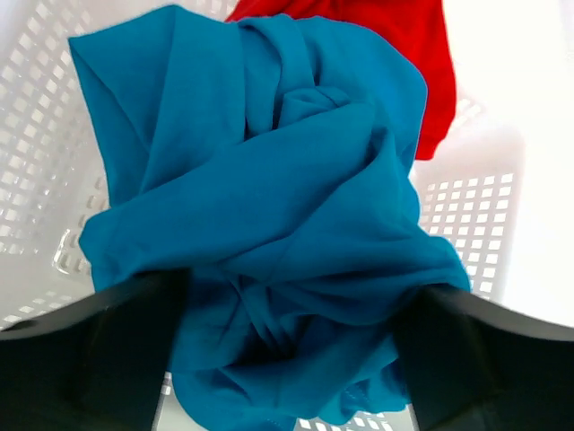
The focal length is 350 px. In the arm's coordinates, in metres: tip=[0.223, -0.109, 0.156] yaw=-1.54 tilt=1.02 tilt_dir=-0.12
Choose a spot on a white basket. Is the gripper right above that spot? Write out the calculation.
White basket: at (52, 180)
Going straight down, the gripper lands at: (283, 264)
Offset right in the picture ≈ -0.137 m
Offset up in the picture ≈ 0.056 m
Picture right, in the arm's axes = (cos(yaw), sin(yaw)) = (cos(-1.54), sin(-1.54)) = (0.031, -1.000)
Picture up, in the arm's axes = (-sin(yaw), cos(yaw)) = (1.000, 0.031)
Move = offset right * picture right + offset up * picture up = -0.137 * (0.031, -1.000) + 0.056 * (1.000, 0.031) = (0.052, 0.139) m
Goal = tip + move = (0.223, -0.109) + (0.052, 0.139) = (0.275, 0.030) m
Length of the move = sqrt(0.052^2 + 0.139^2) = 0.148 m
Lined up (within 0.02 m)? 0.148 >= 0.02, so no
